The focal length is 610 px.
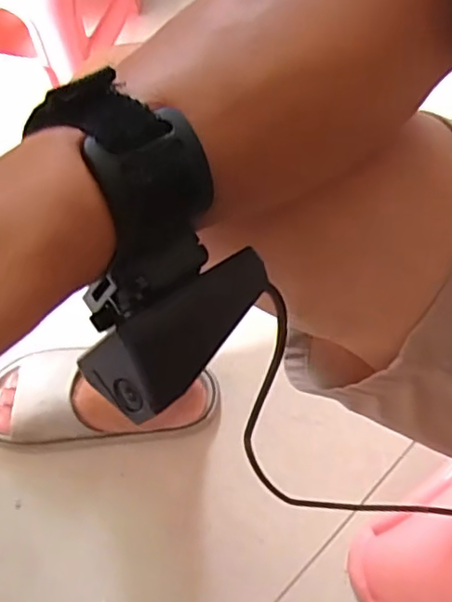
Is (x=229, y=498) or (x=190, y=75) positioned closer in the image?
(x=190, y=75)

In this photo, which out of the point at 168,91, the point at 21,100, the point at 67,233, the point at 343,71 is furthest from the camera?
the point at 21,100

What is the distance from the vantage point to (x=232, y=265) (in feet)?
0.72

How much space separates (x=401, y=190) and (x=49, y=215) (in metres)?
0.18

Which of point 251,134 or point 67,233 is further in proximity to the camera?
point 251,134

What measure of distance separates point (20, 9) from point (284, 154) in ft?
2.28

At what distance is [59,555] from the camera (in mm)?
667

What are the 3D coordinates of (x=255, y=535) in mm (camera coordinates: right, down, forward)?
(30, 250, 678)

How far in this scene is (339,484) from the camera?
692mm

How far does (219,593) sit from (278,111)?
59.0 centimetres

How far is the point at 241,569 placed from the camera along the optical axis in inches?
26.31

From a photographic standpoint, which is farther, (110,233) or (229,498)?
(229,498)

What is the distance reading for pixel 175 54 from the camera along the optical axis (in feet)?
0.63

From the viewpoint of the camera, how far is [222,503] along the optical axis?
0.68 meters

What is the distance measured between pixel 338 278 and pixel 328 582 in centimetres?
48.3

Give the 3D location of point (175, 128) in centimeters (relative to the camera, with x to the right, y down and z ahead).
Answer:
(-1.5, -5.2, 17.8)

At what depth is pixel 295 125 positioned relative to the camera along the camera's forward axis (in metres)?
0.20

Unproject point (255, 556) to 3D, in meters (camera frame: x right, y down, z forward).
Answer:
(0.030, 0.270, 0.672)

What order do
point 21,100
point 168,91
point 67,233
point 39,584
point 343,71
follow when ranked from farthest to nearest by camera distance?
point 21,100 → point 39,584 → point 343,71 → point 168,91 → point 67,233

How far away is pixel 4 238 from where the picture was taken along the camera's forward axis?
0.486 feet

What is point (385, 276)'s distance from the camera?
29.9 cm

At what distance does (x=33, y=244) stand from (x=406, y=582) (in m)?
0.56

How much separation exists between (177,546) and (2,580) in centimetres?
18.6
